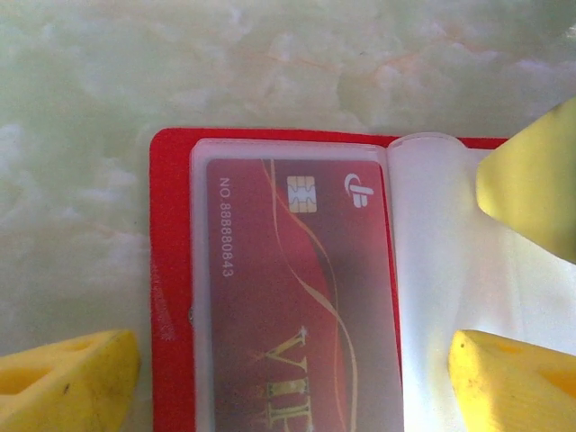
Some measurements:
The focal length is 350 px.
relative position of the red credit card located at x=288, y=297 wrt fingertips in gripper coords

Left 0.1cm / up 0.5cm / forward 0.5cm

